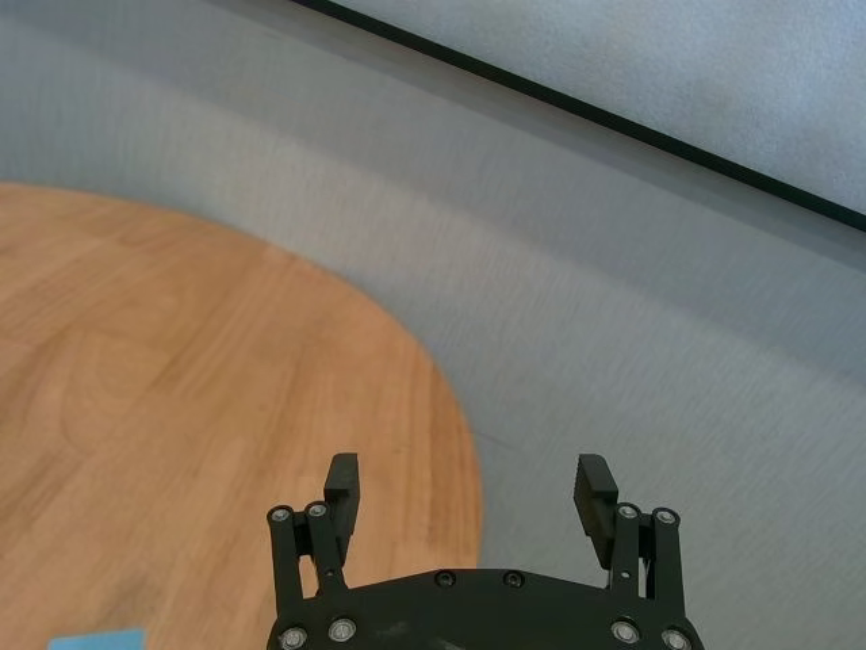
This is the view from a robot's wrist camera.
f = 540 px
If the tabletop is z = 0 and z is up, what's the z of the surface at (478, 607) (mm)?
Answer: roughly 163 millimeters
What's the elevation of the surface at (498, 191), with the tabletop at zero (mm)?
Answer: roughly 149 millimeters
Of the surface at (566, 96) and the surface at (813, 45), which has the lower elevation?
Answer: the surface at (566, 96)
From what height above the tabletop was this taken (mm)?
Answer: roughly 252 millimeters
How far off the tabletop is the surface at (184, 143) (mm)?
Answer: roughly 68 millimeters
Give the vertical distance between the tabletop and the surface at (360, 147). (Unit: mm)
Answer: roughly 137 millimeters
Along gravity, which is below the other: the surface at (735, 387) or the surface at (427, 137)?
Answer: the surface at (735, 387)
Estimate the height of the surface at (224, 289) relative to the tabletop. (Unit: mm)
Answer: roughly 0 millimeters
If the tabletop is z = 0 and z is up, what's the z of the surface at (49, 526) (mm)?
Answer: roughly 0 millimeters
